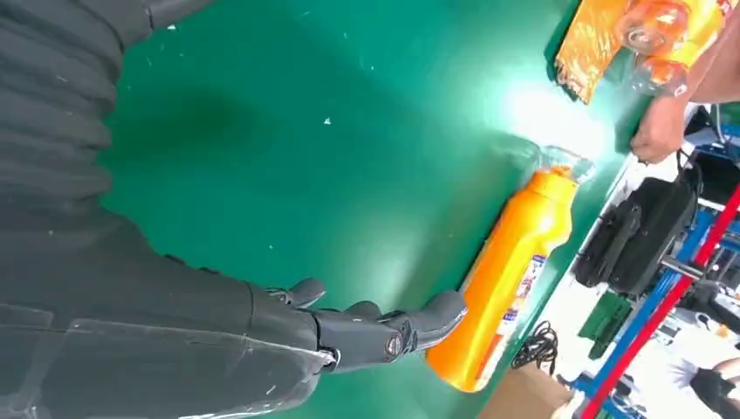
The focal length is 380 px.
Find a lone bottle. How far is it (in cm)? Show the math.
Pixel: (510, 271)
Endpoints: (450, 385), (567, 165)
Apparent size = √((567 − 450)² + (385 − 165)²) = 249 px
Physical size ≈ 28.4 cm
Depth = focal length × physical size / apparent size = 380 × 28.4 / 249 = 43.3 cm
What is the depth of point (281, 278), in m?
0.278
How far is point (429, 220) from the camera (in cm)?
37.1
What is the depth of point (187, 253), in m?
0.221
